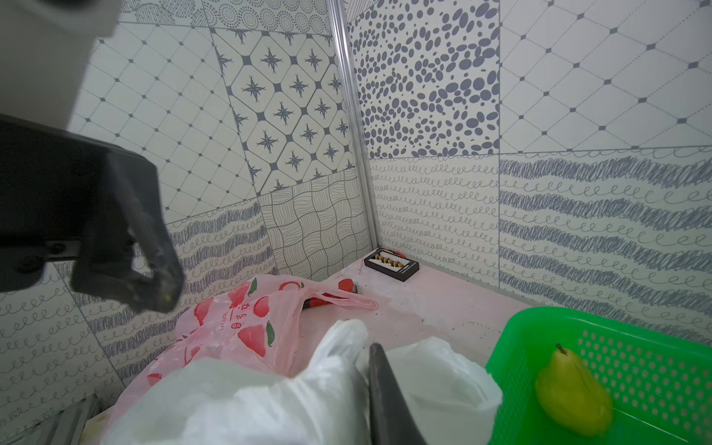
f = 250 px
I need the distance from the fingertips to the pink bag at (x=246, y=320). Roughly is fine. Approximately 388 millimeters.
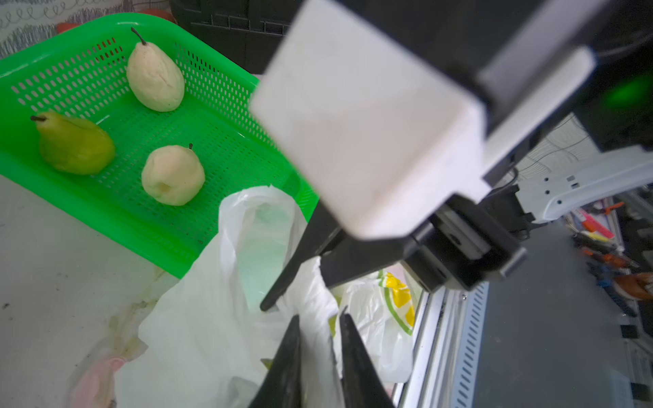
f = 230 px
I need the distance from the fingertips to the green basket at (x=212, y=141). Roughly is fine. Approximately 373 millimeters.
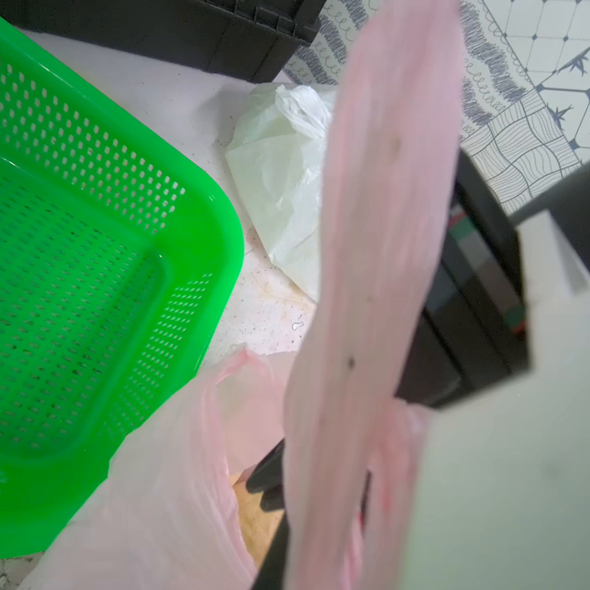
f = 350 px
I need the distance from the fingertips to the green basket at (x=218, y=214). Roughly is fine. Approximately 265 millimeters.
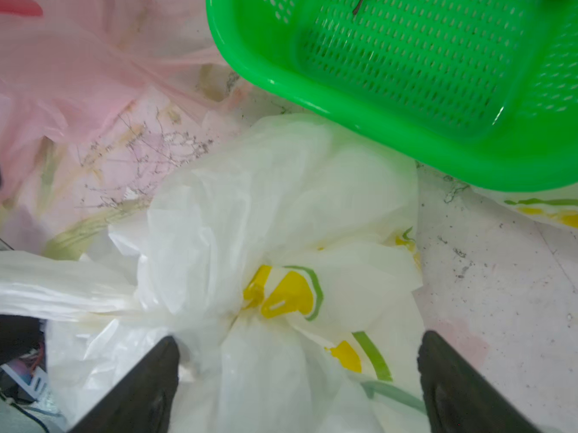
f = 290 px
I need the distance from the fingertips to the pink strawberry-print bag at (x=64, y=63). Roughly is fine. Approximately 295 millimeters.
